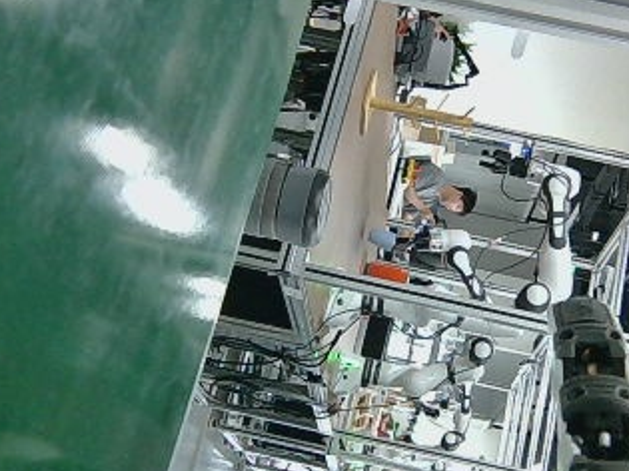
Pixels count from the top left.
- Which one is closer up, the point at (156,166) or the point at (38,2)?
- the point at (38,2)
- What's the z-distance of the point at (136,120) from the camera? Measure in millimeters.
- about 178 millimeters
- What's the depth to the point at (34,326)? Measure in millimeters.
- about 153 millimeters
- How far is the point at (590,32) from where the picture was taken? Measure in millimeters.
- about 551 millimeters
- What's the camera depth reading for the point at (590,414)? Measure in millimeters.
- about 199 millimeters
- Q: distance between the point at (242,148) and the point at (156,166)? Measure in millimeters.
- about 77 millimeters
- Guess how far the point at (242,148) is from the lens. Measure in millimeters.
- about 272 millimeters
